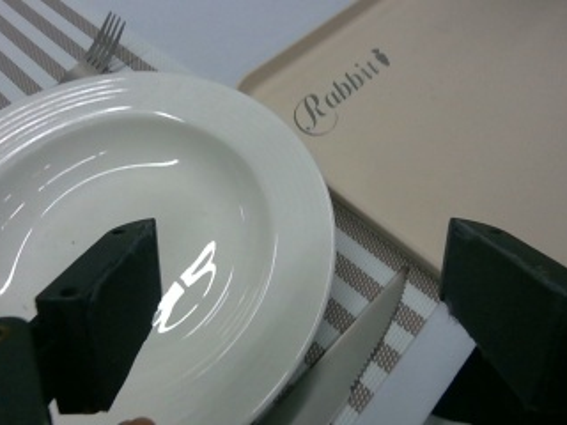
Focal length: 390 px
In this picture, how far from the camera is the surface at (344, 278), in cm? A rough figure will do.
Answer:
20 cm.
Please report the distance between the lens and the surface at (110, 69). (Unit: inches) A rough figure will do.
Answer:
11 in.
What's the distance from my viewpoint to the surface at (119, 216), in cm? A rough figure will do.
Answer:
21 cm.
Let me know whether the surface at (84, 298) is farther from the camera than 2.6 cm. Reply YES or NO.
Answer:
YES.
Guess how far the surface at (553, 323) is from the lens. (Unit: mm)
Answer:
66 mm.
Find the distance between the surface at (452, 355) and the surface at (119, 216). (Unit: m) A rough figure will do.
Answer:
0.19 m.
